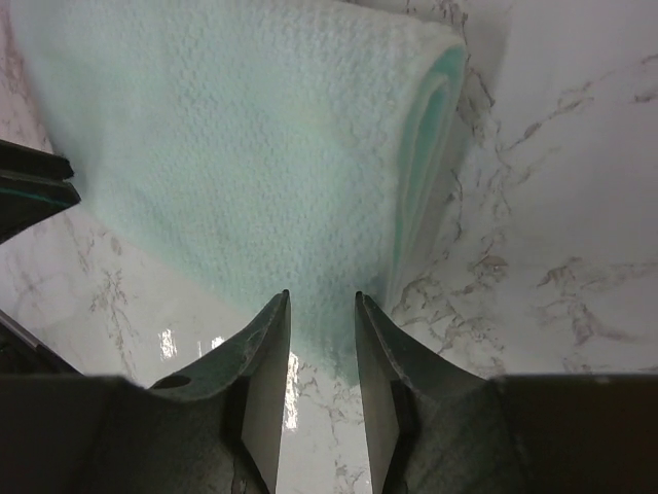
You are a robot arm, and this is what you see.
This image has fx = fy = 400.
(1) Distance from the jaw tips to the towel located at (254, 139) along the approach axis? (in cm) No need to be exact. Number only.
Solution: 6
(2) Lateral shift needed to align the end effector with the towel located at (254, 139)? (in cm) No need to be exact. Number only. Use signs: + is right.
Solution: -3
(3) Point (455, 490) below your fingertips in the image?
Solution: yes
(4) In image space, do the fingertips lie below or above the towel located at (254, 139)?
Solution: below
